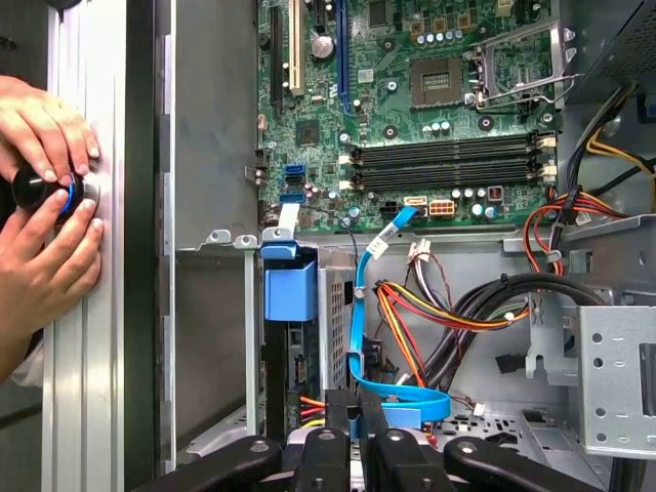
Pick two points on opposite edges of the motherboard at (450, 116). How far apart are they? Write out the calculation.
True size ≈ 24.3 cm
Edges: (258, 116), (558, 116)
Size in the image = 558 − 258 = 300 px
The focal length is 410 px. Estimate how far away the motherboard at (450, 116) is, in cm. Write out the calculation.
Distance from the camera = focal length × true size / size in the image = 410 × 24.3 / 300 = 33.2 cm
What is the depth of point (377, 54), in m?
0.34
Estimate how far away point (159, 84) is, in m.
0.22
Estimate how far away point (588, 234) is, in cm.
23.0
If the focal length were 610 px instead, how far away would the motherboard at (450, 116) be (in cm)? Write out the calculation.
Distance from the camera = focal length × true size / size in the image = 610 × 24.3 / 300 = 49.4 cm
